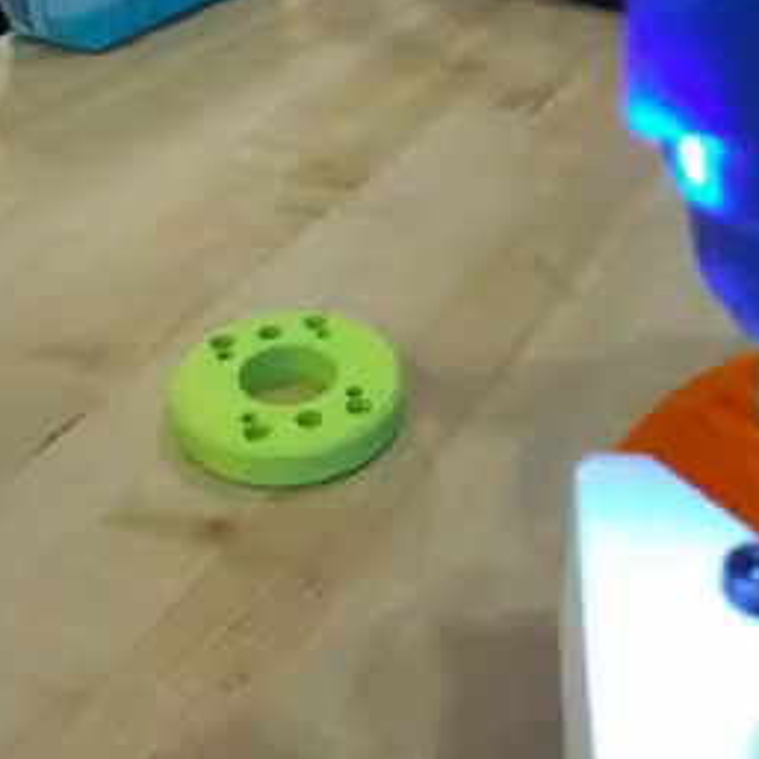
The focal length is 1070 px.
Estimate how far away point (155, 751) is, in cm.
30.7
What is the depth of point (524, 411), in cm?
43.6
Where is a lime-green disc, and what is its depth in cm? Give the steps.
Location: (287, 382)
Opposite edges: (169, 398), (400, 398)
Size in the image = 400 - 169 = 231 px
Real size ≈ 8.6 cm
Distance from the camera = focal length * real size / size in the image = 1070 * 8.6 / 231 = 39.8 cm
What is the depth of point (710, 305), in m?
0.51
